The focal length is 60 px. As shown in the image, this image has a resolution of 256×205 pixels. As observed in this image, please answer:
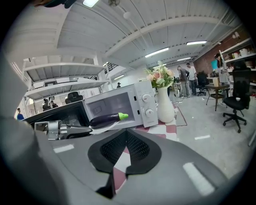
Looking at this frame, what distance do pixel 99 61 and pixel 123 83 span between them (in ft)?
10.271

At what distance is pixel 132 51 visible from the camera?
8.272 feet

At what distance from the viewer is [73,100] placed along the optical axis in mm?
1279

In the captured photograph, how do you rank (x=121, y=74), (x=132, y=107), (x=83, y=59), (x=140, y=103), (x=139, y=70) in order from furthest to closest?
(x=121, y=74)
(x=139, y=70)
(x=83, y=59)
(x=132, y=107)
(x=140, y=103)

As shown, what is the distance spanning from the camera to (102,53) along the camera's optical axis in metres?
2.089

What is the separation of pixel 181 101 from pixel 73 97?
3894 mm

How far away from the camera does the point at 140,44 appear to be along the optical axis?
2.092m

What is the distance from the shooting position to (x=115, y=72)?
452.9cm

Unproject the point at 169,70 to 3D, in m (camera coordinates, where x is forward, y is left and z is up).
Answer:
(0.231, -0.193, 0.136)

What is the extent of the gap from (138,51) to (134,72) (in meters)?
1.899

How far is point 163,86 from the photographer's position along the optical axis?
255 millimetres

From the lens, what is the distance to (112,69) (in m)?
4.551

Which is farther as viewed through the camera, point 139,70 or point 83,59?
point 139,70

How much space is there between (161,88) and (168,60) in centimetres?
539.9

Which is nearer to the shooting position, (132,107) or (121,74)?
(132,107)

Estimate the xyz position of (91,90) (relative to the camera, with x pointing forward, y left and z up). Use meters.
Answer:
(4.249, 2.781, 0.761)

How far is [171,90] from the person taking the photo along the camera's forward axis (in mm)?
3911
